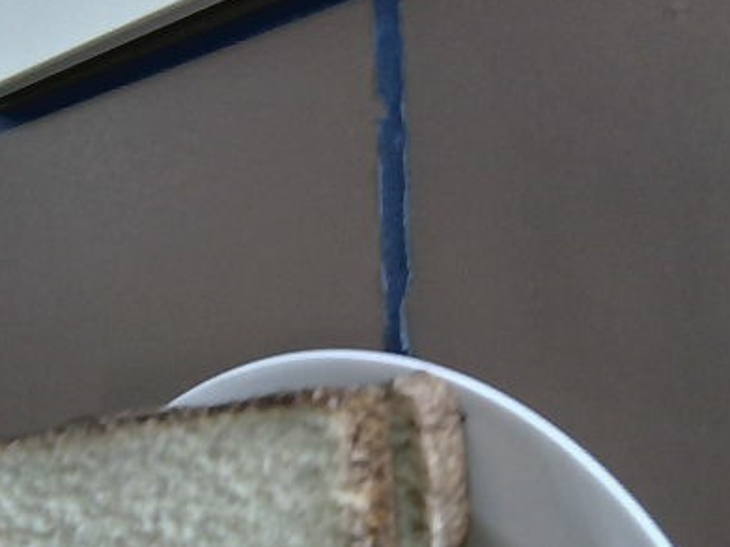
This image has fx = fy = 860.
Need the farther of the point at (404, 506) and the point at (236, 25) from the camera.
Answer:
the point at (236, 25)
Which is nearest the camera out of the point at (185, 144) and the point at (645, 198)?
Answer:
the point at (645, 198)
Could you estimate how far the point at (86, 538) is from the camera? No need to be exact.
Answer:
19 cm
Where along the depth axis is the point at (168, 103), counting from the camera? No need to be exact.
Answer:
31 cm
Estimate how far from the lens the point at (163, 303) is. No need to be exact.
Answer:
28 cm
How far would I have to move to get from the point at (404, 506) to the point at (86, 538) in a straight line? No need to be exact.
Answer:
7 cm
